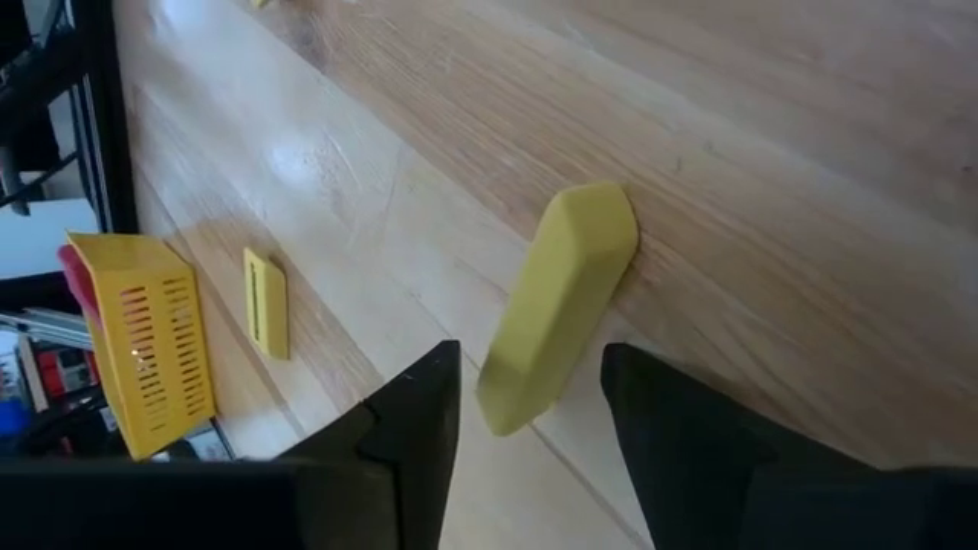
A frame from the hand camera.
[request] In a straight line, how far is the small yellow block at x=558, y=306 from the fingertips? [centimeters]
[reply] around 1.5cm
